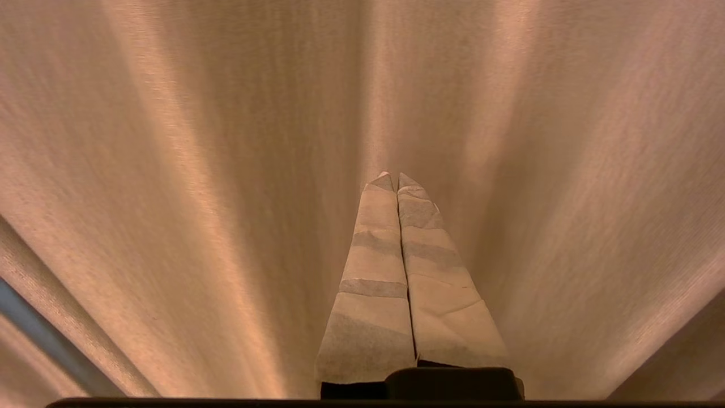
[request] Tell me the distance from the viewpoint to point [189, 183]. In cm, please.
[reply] 27.1 centimetres.
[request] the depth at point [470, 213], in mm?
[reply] 288 millimetres.
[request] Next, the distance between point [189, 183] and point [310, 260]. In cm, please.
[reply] 11.3 centimetres.
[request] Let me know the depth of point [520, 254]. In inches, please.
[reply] 11.9 inches.
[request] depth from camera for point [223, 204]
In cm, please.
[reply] 28.0 centimetres.
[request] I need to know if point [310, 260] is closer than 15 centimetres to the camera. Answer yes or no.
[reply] No.
